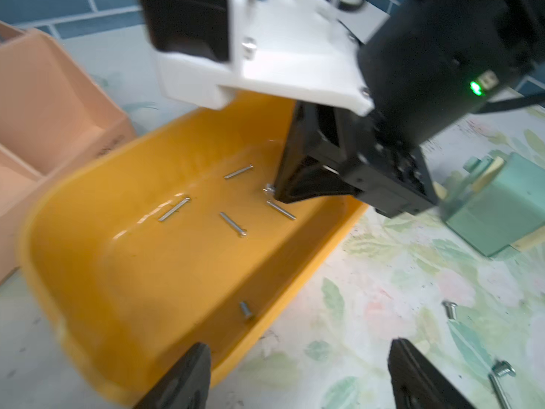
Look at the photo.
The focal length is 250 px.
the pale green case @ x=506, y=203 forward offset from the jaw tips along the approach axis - 0.132 m
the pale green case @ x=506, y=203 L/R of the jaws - Right
